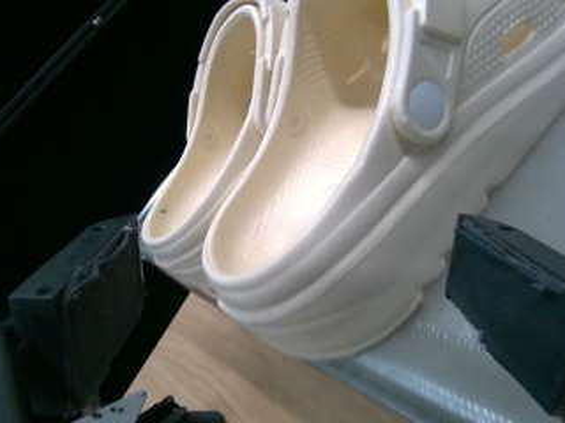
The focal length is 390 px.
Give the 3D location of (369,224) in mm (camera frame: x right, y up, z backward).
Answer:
(30, -5, -133)

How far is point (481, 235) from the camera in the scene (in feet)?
0.280

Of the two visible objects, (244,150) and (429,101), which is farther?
(244,150)

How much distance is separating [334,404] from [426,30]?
33.1 cm

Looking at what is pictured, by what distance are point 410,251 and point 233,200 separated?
0.086 meters

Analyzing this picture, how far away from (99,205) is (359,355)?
111.3 centimetres

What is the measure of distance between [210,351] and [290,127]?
1.317ft

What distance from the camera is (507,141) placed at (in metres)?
0.156

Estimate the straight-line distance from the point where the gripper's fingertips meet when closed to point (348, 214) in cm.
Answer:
2.8

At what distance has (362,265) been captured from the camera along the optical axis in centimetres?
13.2

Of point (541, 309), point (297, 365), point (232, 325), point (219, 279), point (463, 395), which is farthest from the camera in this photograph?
point (232, 325)

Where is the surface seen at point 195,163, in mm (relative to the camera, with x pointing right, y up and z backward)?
(-61, 34, -265)

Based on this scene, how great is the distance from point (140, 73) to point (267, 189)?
3.720ft

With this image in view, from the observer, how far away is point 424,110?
131 mm

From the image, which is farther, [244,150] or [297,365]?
[297,365]

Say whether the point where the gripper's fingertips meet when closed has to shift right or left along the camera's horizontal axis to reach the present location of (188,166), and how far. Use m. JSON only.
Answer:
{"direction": "left", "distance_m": 0.068}

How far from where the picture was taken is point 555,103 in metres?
0.164

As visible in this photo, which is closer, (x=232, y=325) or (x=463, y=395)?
(x=463, y=395)

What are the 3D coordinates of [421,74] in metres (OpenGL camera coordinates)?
(0.046, 0.045, -0.130)

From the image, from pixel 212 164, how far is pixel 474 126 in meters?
0.171

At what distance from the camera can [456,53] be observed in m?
0.136

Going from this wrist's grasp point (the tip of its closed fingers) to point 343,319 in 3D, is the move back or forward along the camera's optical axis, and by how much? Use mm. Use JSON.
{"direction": "forward", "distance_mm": 25}

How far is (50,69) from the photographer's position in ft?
3.265

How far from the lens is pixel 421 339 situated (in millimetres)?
141

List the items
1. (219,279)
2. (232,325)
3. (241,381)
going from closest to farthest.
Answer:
(219,279)
(241,381)
(232,325)

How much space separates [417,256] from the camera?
14.3cm

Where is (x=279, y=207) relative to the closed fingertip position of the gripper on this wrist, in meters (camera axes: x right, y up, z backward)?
(-0.004, 0.009, -0.072)
